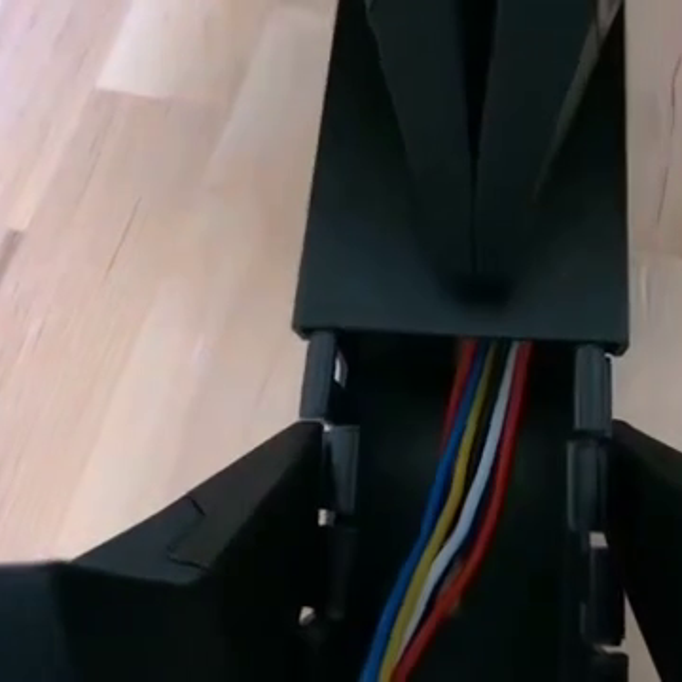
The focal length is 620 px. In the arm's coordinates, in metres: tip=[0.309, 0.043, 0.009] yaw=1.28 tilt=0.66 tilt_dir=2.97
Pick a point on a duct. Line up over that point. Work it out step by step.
Duct: at (383, 275)
Where the gripper would land: (467, 454)
Offset right in the image ≈ -0.012 m
Offset up in the image ≈ 0.026 m
Image right, in the arm's axes = (cos(yaw), sin(yaw)) = (cos(1.28), sin(1.28)) = (0.287, 0.958)
Image up, in the arm's axes = (-sin(yaw), cos(yaw)) = (-0.958, 0.287)
Move = offset right × image right + offset up × image up = -0.012 × (0.287, 0.958) + 0.026 × (-0.958, 0.287) = (-0.028, -0.004) m
Goal = tip + move = (0.309, 0.043) + (-0.028, -0.004) = (0.281, 0.039) m
Length of the move = √((-0.028)² + (-0.004)²) = 0.028 m
Lined up already (within 0.02 m)? 0.028 ≥ 0.02, so no
